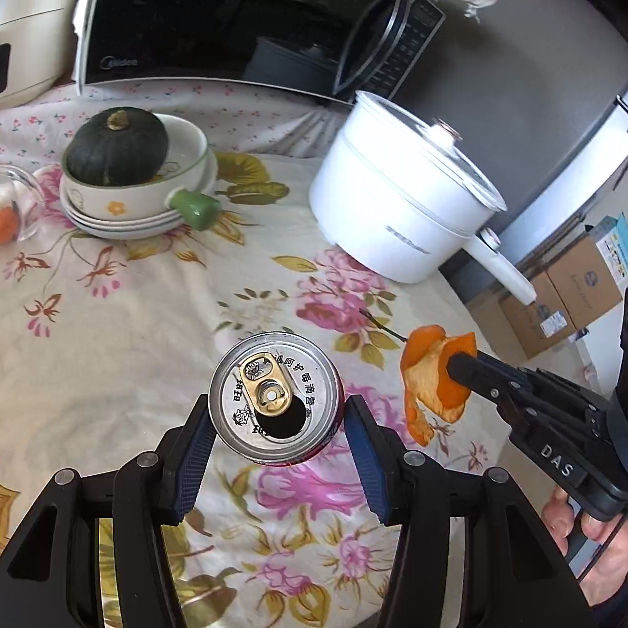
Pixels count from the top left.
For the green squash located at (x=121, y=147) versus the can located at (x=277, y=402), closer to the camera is the can.
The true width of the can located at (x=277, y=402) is 4.5 centimetres.
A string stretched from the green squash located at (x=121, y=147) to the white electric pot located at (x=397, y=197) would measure 26.4 centimetres.
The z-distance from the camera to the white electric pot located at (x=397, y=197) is 26.6 centimetres.
